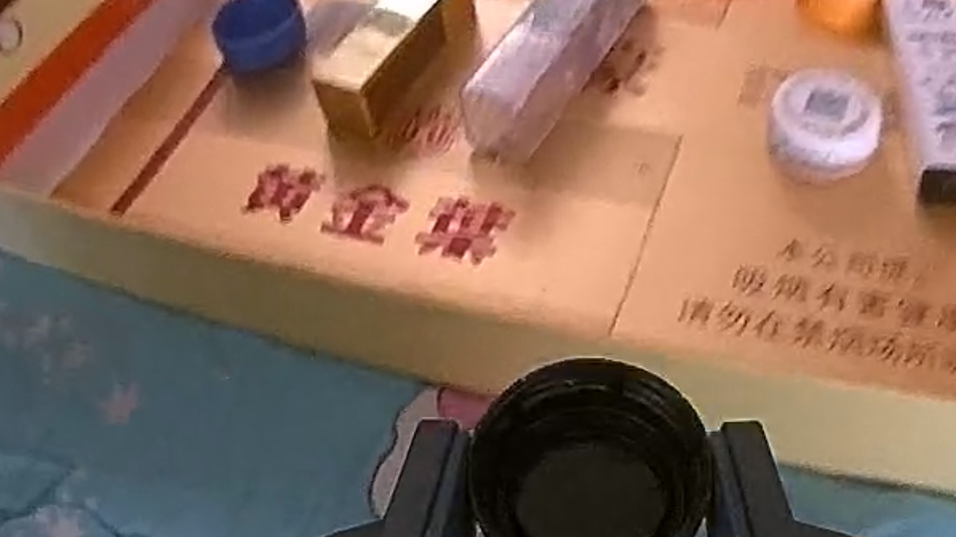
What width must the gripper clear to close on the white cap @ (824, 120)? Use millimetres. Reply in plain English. The white cap @ (824, 120) is roughly 29 mm across.
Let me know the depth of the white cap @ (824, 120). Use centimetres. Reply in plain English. The white cap @ (824, 120) appears at a camera distance of 24.3 cm.
